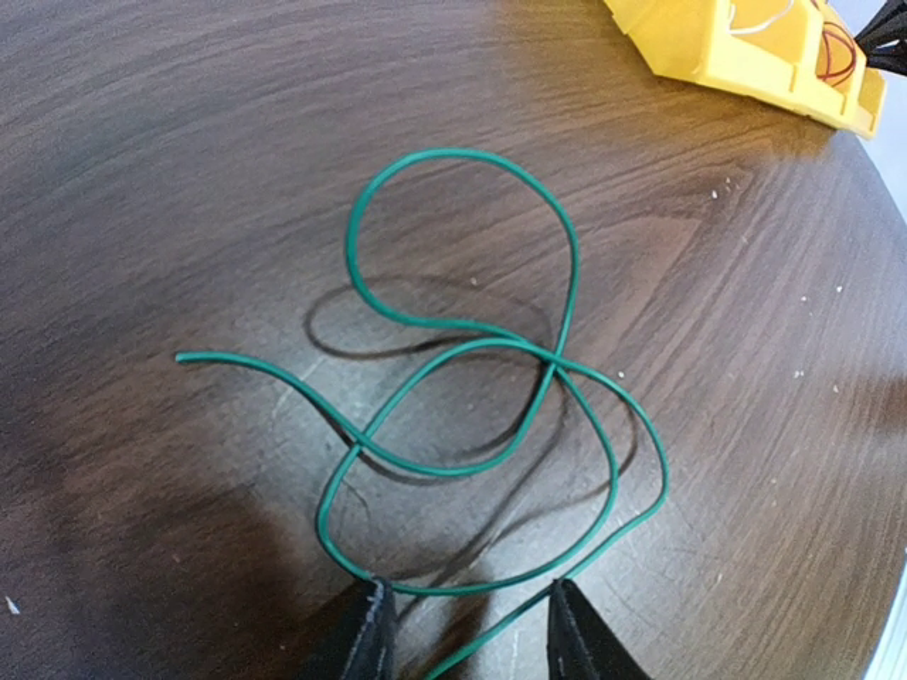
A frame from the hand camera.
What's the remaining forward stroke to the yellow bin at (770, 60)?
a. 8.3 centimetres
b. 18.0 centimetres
b
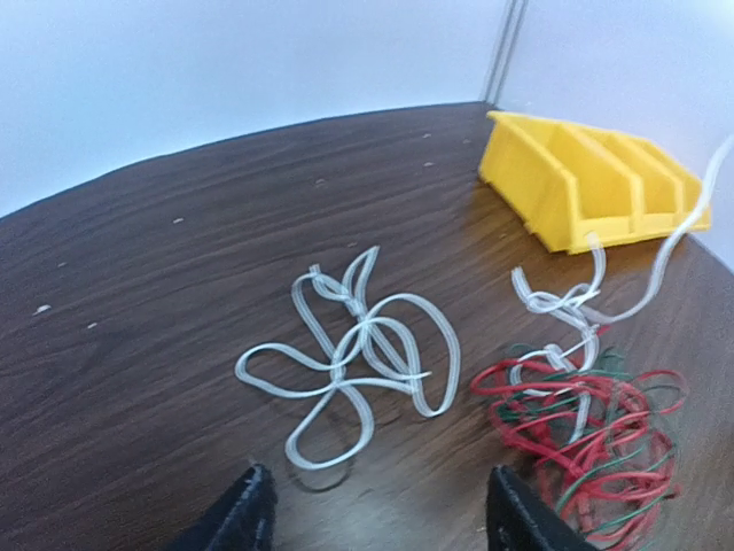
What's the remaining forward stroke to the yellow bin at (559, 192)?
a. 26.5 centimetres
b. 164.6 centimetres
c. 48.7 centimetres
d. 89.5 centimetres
a
